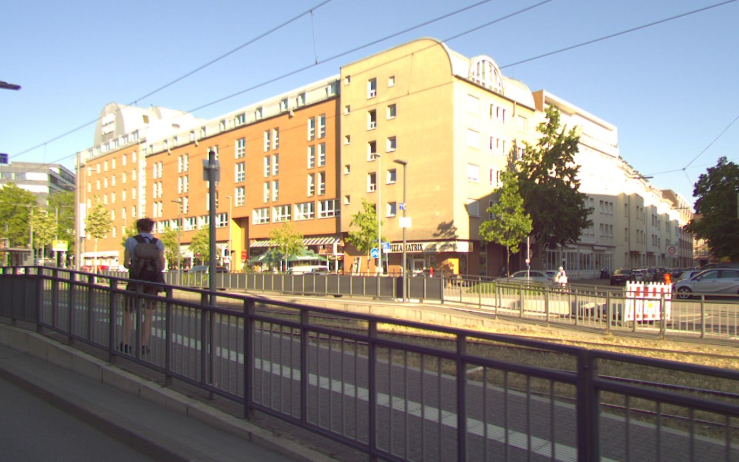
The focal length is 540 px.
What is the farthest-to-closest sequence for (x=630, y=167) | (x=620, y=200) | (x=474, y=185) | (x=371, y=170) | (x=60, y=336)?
(x=630, y=167)
(x=620, y=200)
(x=371, y=170)
(x=474, y=185)
(x=60, y=336)

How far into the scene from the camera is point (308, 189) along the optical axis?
181 feet

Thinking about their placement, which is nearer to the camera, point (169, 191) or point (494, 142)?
point (494, 142)

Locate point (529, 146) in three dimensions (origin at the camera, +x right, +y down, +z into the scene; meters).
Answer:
(13.32, -6.83, 44.25)

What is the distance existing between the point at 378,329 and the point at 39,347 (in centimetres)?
707

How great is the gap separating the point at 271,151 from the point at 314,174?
8006mm

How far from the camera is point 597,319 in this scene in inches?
519

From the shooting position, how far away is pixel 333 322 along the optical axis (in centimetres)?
1480

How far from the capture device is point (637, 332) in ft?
35.1

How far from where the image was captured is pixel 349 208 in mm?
49482

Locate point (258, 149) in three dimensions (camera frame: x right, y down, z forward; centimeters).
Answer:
(-1232, -880, 6167)

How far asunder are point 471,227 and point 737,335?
104ft

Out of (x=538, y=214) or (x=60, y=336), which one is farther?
(x=538, y=214)

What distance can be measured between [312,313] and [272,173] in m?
44.5

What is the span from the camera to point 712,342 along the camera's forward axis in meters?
10.1

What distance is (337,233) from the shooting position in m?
51.5

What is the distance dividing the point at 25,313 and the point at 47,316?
0.97 m

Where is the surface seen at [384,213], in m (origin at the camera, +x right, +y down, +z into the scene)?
(1.32, -1.49, 46.30)

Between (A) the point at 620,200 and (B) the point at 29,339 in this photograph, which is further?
(A) the point at 620,200

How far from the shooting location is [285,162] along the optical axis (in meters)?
58.0

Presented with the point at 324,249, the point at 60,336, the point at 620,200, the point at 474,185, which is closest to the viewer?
the point at 60,336

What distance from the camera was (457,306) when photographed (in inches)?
643

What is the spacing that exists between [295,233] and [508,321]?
117 ft
